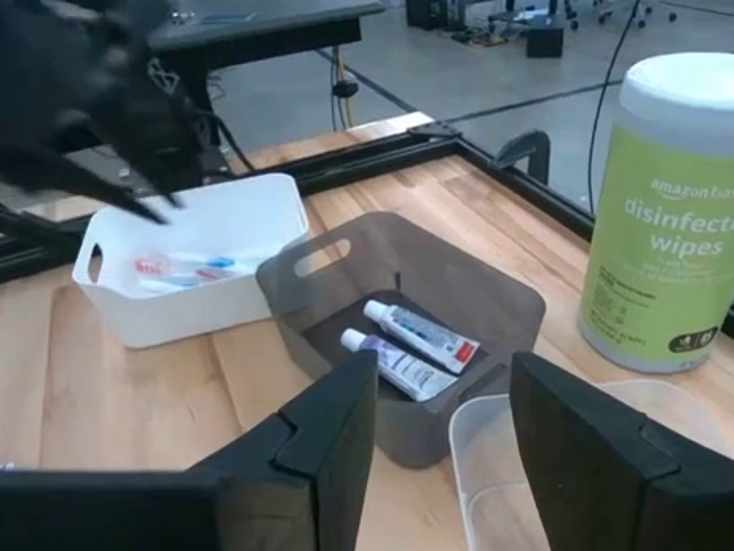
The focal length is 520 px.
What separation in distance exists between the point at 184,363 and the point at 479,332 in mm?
254

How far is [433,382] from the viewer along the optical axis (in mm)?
391

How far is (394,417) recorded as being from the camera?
31.2cm

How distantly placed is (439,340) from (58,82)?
303mm

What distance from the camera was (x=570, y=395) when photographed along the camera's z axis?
79 millimetres

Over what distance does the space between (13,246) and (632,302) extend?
25.15 inches

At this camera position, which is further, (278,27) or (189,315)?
(278,27)

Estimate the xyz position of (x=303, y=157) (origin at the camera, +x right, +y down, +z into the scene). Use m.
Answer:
(-0.085, -0.163, 0.728)

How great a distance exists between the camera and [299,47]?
945 mm

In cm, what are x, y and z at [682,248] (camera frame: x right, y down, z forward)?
(20.3, -1.7, 31.8)

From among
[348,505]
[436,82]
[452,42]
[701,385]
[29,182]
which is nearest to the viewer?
[348,505]

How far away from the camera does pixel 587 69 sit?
3631 millimetres

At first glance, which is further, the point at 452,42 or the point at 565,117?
the point at 452,42

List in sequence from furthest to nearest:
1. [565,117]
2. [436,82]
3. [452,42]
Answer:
[452,42] → [436,82] → [565,117]

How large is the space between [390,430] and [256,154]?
0.58 meters

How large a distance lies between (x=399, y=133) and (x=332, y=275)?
377 millimetres

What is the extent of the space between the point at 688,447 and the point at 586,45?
4.83 m

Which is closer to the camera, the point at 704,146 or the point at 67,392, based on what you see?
the point at 704,146

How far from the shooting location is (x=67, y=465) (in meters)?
0.38

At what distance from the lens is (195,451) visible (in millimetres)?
383

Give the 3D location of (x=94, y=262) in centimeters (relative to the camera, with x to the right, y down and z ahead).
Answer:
(-26.8, -1.2, 53.2)

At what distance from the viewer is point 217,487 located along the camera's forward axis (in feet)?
0.12

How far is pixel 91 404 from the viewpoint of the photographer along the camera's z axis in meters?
0.43
